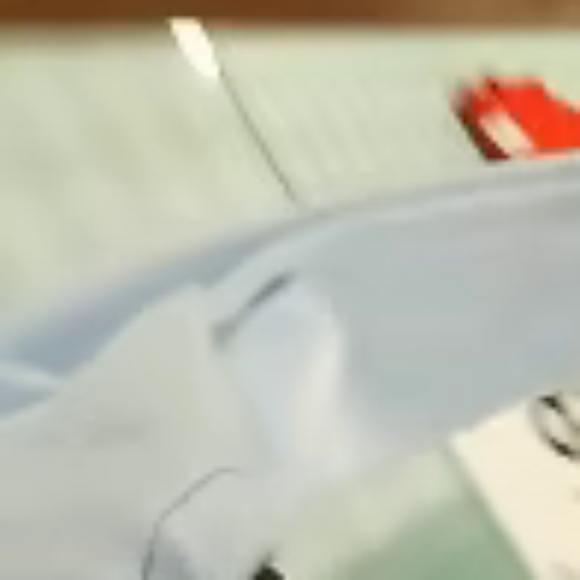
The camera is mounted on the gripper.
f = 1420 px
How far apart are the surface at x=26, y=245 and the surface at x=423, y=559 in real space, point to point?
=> They're about 32.5 centimeters apart.
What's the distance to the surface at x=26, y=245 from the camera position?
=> 78.4 centimeters.
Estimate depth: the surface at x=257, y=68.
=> Looks like 105.6 centimeters.
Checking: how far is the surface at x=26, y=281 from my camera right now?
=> Close to 76.6 centimeters.
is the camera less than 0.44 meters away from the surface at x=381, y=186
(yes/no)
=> no
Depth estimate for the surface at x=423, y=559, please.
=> Depth: 90.3 centimeters.
